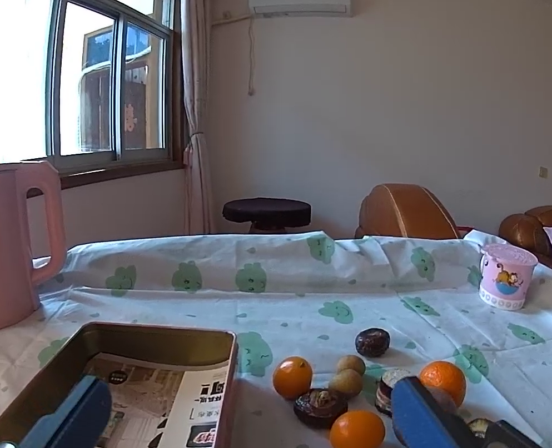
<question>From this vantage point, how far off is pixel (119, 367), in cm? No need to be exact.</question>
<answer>27 cm</answer>
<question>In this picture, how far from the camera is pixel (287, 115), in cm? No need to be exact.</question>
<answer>255 cm</answer>
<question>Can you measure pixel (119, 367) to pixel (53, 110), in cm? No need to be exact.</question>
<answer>144 cm</answer>
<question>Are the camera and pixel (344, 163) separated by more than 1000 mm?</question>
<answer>yes</answer>
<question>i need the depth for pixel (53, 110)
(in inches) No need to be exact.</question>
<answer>49 in</answer>
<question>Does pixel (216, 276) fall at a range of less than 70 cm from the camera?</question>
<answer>yes</answer>
